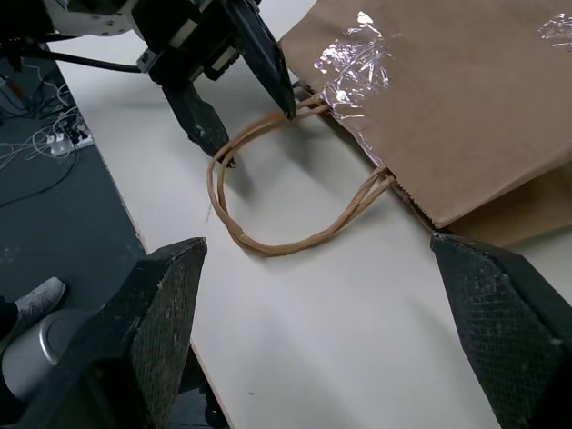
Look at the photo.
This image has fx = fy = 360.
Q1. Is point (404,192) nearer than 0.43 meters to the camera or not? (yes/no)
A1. yes

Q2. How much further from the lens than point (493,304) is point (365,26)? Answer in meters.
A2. 0.150 meters

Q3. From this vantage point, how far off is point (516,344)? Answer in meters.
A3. 0.066 meters

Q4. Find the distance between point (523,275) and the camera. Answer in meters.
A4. 0.070 meters

